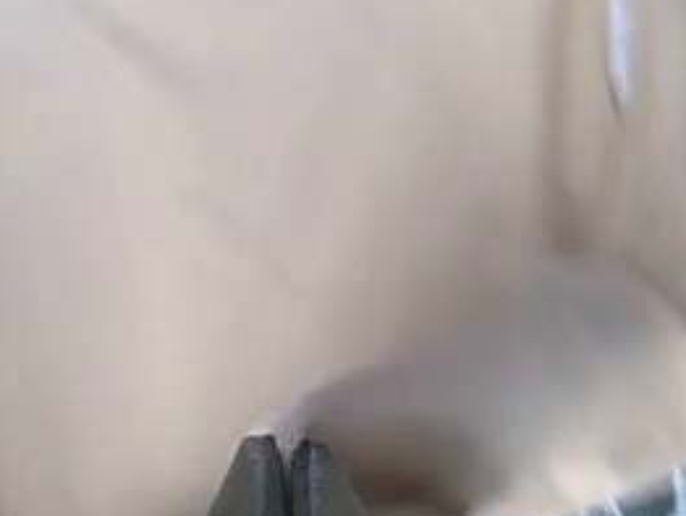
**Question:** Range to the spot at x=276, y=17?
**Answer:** Roughly 40.3 cm.

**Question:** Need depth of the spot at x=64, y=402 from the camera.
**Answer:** Approximately 49.0 cm.

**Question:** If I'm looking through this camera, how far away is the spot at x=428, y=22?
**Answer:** Its depth is about 37.3 cm.

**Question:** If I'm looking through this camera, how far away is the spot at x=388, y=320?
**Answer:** Roughly 39.6 cm from the viewpoint.

